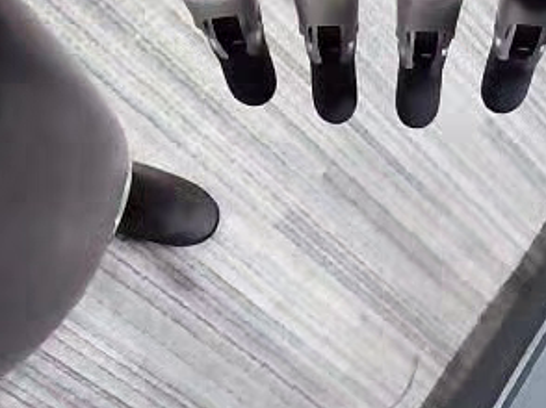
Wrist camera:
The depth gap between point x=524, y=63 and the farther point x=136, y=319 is 39.6cm.
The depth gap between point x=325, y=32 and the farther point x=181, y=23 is 42.0cm.
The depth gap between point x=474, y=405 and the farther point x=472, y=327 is 8.0cm.
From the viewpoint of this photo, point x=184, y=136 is 56.4cm away.
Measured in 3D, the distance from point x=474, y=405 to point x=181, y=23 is 45.9cm.
